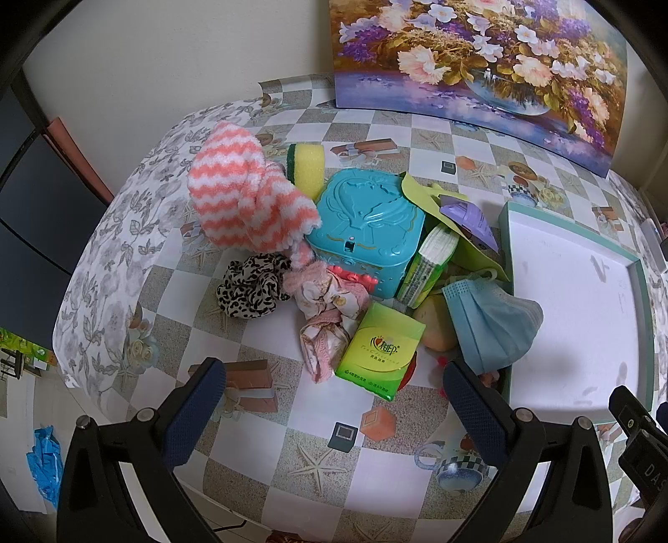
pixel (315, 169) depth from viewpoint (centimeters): 18.4
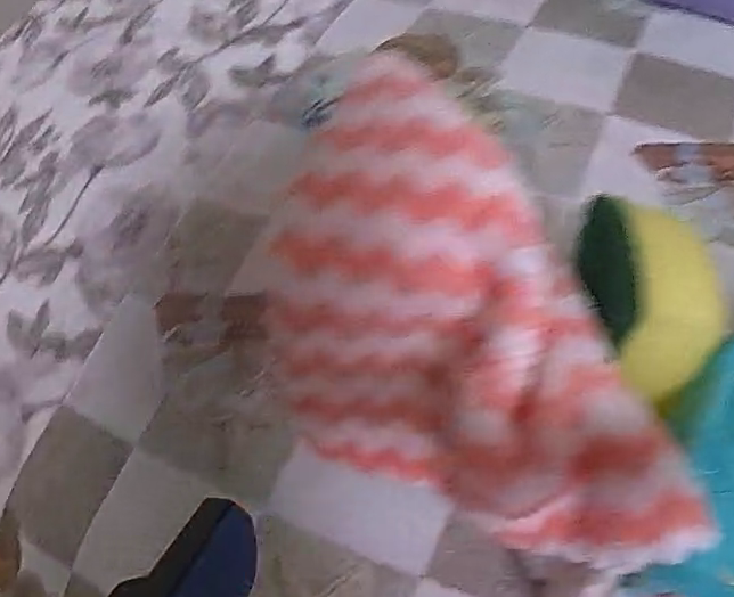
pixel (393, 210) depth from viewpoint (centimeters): 17.2
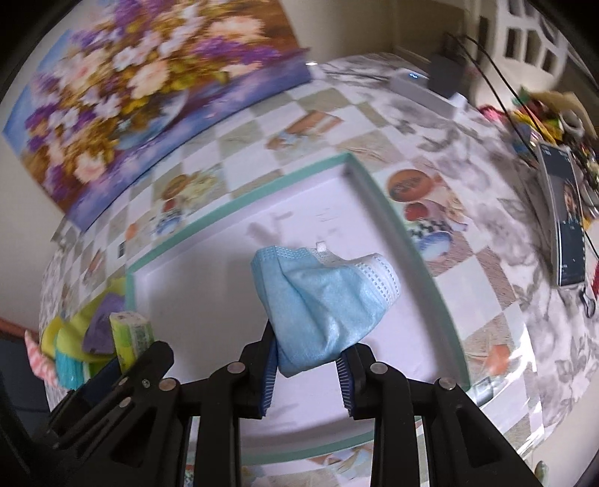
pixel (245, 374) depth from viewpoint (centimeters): 7.4
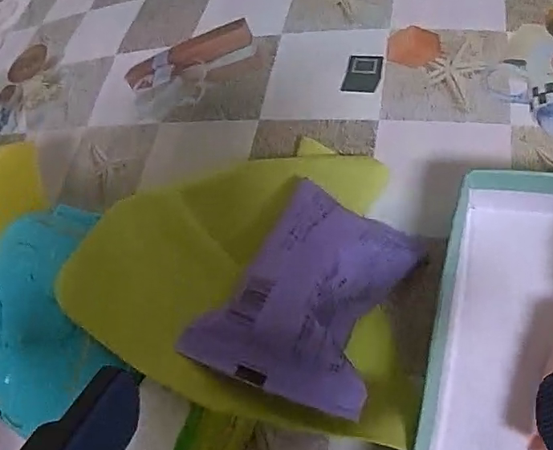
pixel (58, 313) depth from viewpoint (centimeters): 15.2
